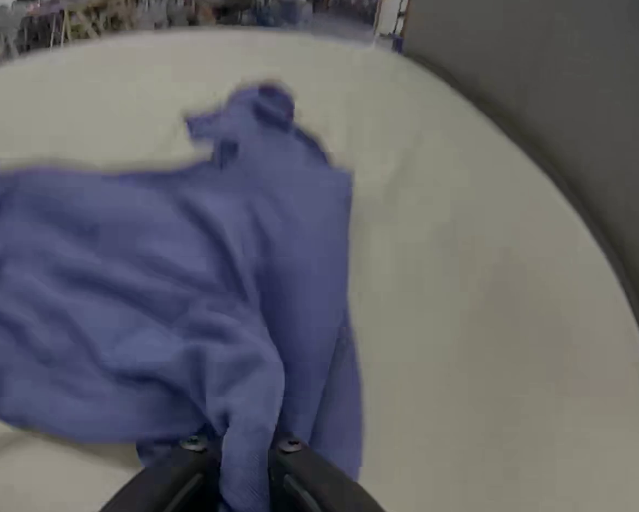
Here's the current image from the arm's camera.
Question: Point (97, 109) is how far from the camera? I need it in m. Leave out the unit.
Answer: 0.342

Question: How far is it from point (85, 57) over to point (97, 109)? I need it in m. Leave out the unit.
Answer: 0.564

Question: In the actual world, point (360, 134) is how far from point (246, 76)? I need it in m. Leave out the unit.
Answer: 0.263

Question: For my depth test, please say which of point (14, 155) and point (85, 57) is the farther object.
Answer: point (85, 57)

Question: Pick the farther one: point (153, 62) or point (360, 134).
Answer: point (153, 62)

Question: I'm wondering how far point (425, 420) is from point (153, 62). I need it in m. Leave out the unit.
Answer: 0.763

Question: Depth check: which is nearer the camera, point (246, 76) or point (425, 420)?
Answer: point (425, 420)

